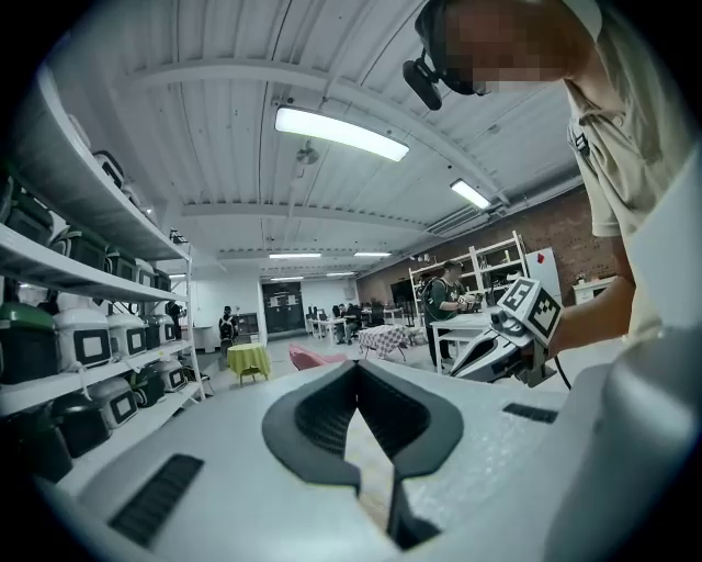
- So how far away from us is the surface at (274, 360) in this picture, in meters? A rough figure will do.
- Around 3.7 m.
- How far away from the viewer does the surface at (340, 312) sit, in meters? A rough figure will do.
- Around 5.1 m.
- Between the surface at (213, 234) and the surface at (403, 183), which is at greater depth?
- The surface at (213, 234).
